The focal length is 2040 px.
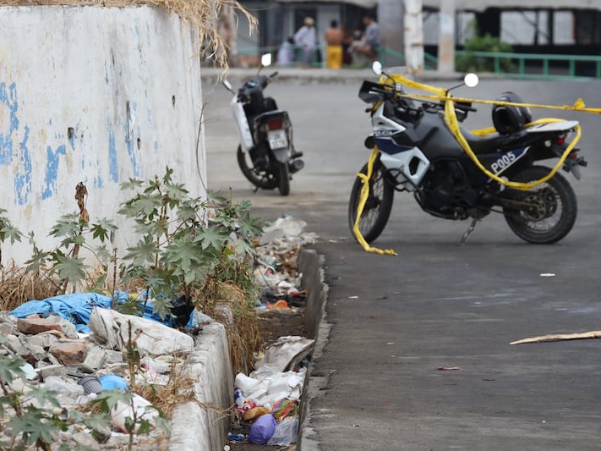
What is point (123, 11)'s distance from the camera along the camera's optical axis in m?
12.0

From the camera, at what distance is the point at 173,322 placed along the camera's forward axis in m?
9.90

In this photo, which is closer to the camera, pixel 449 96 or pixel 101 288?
pixel 101 288

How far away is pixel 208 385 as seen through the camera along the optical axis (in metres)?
8.78

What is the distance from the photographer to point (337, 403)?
9032 mm

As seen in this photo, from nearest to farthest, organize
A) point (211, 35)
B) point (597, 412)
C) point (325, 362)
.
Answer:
1. point (597, 412)
2. point (325, 362)
3. point (211, 35)

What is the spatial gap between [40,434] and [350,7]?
5654cm

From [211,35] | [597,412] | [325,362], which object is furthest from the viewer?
[211,35]

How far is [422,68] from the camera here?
54010 mm

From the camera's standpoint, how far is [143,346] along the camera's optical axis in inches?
360

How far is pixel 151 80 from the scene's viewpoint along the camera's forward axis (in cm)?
1260

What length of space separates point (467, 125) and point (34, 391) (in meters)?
26.3

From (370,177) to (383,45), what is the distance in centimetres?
4252

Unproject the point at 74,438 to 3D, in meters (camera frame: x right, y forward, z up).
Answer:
(-0.78, 7.09, -0.74)

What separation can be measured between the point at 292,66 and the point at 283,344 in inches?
1838

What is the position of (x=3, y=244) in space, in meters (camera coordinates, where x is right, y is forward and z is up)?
(-1.56, 10.77, -0.10)

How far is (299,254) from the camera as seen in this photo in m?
17.2

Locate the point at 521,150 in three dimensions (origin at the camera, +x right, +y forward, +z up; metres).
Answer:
(1.71, 15.83, 0.58)

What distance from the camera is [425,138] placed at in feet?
53.9

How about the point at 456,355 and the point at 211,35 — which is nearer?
the point at 456,355

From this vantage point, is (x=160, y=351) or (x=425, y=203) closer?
(x=160, y=351)

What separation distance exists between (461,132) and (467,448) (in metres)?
8.67

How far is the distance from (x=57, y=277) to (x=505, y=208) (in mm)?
6249
